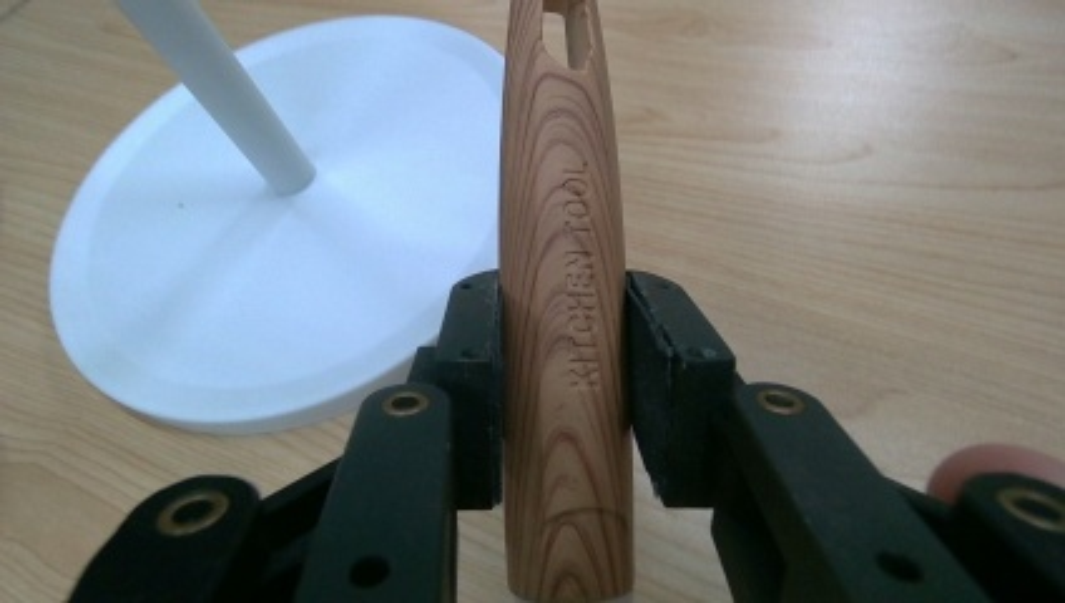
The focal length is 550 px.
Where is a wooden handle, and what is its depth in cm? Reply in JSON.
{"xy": [566, 491], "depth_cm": 8.5}
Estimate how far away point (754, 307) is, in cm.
18.0
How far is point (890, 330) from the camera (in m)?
0.17
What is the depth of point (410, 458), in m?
0.06
